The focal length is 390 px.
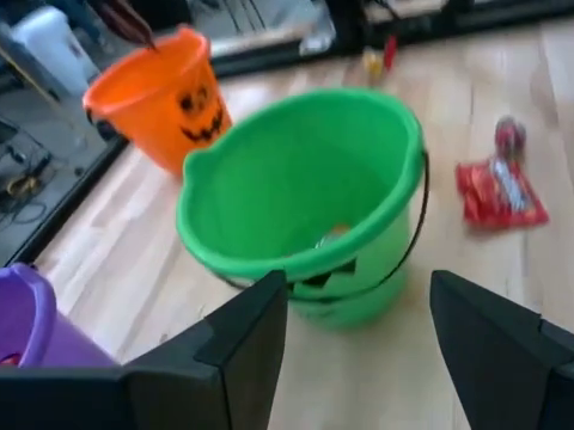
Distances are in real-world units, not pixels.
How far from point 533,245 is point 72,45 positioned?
426.8 centimetres

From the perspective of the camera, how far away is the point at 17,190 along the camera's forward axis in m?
2.826

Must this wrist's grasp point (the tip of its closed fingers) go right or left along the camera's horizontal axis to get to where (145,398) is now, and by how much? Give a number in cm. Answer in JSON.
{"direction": "left", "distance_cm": 3.5}

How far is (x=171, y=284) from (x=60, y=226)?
0.860 feet

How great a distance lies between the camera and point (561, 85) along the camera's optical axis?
389mm

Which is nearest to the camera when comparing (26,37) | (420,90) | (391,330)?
(391,330)

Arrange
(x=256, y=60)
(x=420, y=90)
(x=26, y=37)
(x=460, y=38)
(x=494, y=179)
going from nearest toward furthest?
(x=494, y=179) < (x=420, y=90) < (x=460, y=38) < (x=256, y=60) < (x=26, y=37)

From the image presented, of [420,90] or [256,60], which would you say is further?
[256,60]

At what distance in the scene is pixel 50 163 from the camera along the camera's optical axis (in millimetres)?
2985

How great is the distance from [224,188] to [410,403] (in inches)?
8.04

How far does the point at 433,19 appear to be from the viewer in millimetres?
522

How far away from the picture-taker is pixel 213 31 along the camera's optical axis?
3.600 m

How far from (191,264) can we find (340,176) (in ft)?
0.629

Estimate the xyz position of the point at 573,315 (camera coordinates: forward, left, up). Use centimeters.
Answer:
(24.4, -19.6, -6.9)

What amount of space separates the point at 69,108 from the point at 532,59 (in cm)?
396.4

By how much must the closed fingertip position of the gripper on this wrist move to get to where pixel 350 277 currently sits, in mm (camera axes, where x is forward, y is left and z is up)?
(119, -17, -17)

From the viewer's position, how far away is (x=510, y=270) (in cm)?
28.2

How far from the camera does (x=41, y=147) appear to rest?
10.384 feet

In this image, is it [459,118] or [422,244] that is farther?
[459,118]

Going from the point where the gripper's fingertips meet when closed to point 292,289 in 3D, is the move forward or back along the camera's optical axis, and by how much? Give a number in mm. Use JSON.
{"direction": "forward", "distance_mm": 129}

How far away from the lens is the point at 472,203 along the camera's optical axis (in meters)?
0.320

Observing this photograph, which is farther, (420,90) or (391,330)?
(420,90)

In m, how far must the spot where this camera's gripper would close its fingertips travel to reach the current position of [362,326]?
0.209

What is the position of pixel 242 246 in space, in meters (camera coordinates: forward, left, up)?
(0.306, 0.034, -0.025)

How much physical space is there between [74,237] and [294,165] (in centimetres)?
36.8

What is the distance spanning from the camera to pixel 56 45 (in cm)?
355.7

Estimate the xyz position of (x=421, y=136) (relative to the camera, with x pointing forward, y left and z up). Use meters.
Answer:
(0.214, -0.077, 0.045)
